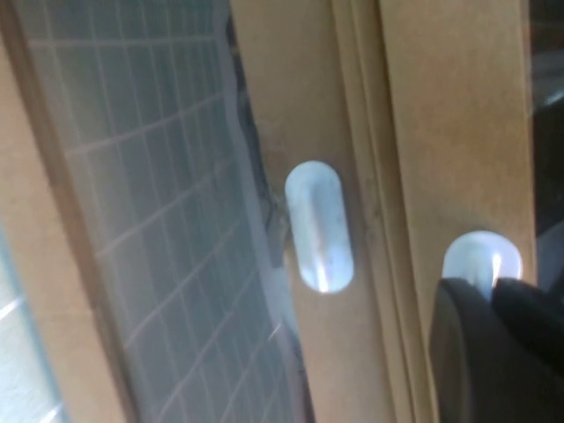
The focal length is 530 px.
Question: Which sits closer to the camera, the point at x=30, y=363 or the point at x=555, y=394, in this frame?
1. the point at x=555, y=394
2. the point at x=30, y=363
Answer: 1. the point at x=555, y=394

Question: Which sits closer to the camera, the point at x=69, y=340 or the point at x=16, y=111, in this frame?
1. the point at x=16, y=111
2. the point at x=69, y=340
Answer: 1. the point at x=16, y=111

Question: Which sits closer to the camera, the point at x=482, y=380 or the point at x=37, y=227, in this frame?
1. the point at x=482, y=380
2. the point at x=37, y=227
Answer: 1. the point at x=482, y=380

Question: Quick one: depth of the point at x=117, y=380?
1. 11.2 cm
2. 21.1 cm
Answer: 2. 21.1 cm

